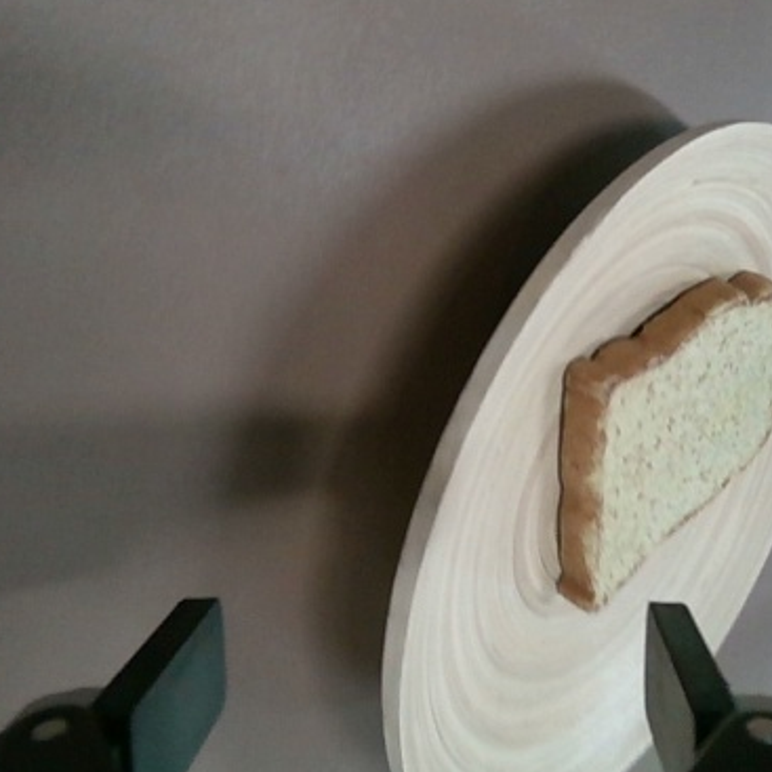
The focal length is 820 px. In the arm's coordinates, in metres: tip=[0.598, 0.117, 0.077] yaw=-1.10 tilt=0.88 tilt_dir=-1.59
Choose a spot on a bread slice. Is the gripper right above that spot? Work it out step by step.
Bread slice: at (672, 409)
Spot straight below the gripper: (215, 493)
Error right in the image ~ 0.177 m
Error up in the image ~ -0.040 m (measured parallel to the ground, though from here the point appears above the landing spot)
Image right, in the arm's axes = (cos(yaw), sin(yaw)) = (cos(-1.10), sin(-1.10)) = (0.454, -0.891)
Image up, in the arm's axes = (-sin(yaw), cos(yaw)) = (0.891, 0.454)
Move = error right * image right + error up * image up = 0.177 * (0.454, -0.891) + (-0.040) * (0.891, 0.454) = (0.045, -0.176) m
Target = tip + move = (0.598, 0.117) + (0.045, -0.176) = (0.643, -0.059) m
Distance to move = sqrt(0.045**2 + (-0.176)**2) = 0.182 m
Lined up (within 0.02 m)? 0.182 >= 0.02, so no
